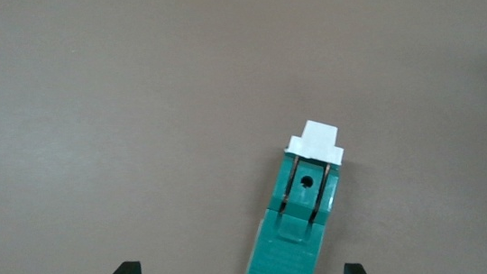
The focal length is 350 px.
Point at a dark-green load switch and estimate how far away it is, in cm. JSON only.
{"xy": [290, 233], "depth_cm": 24.1}
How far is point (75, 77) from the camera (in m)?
0.32
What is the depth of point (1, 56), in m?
0.32
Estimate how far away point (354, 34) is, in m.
0.33
